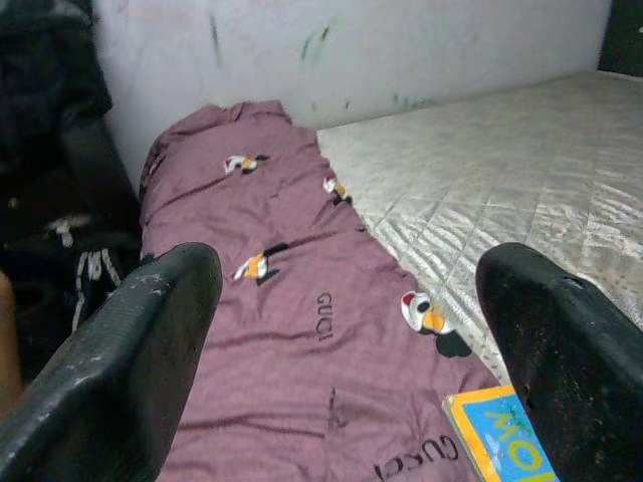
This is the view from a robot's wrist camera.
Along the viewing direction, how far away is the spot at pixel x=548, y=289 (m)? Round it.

approx. 0.07 metres

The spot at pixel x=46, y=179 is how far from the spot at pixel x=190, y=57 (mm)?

approx. 536 millimetres

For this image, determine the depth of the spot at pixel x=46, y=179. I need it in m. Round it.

approx. 0.92 metres

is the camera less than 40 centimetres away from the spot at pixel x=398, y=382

no

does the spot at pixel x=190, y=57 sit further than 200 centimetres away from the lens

no

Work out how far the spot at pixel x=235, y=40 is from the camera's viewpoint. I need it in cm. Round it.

approx. 121 centimetres

